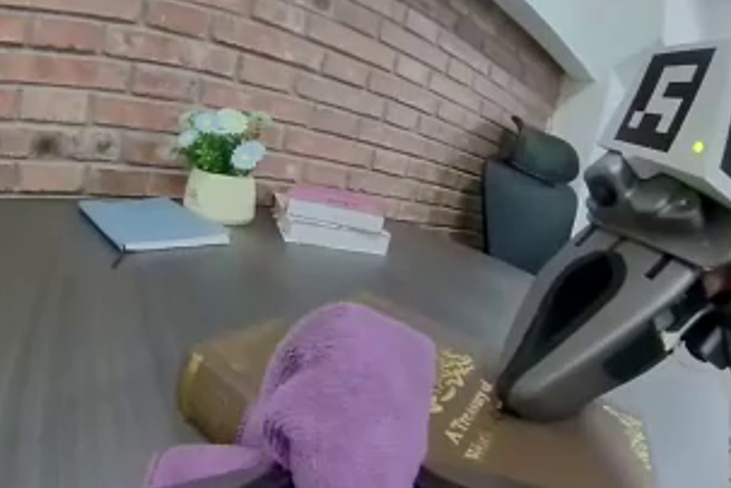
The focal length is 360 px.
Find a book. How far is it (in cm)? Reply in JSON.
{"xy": [131, 223], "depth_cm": 44.1}
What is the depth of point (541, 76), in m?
1.10
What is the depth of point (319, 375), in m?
0.09
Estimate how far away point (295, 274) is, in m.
0.42
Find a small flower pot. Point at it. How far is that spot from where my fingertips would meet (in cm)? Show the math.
Where the fingertips would meet: at (363, 455), depth ≈ 11.0 cm
Small flower pot: at (223, 199), depth ≈ 54.5 cm
Ahead = object depth - fingertip depth = 54.5 - 11.0 = 43.5 cm
Right of the fingertips ≈ -18.8 cm
Down from the fingertips ≈ -19.1 cm
Distance = sqrt(ahead^2 + right^2 + down^2) = sqrt(43.5^2 + (-18.8)^2 + (-19.1)^2) = 51.1 cm
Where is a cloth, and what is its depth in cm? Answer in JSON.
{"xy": [341, 411], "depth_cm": 8.3}
